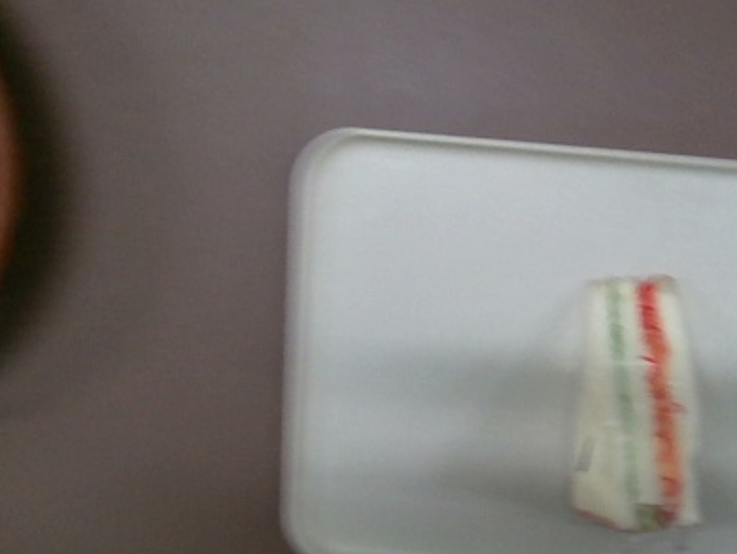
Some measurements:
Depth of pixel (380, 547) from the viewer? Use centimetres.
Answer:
Looks like 44.9 centimetres.
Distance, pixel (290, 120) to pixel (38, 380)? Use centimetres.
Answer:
It's about 22.4 centimetres.
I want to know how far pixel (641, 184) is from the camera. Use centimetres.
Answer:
Looks like 39.8 centimetres.
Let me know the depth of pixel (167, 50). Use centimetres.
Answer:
About 43.8 centimetres.
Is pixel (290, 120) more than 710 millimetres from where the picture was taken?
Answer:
no
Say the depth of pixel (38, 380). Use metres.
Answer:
Pixel (38, 380) sits about 0.474 metres away.
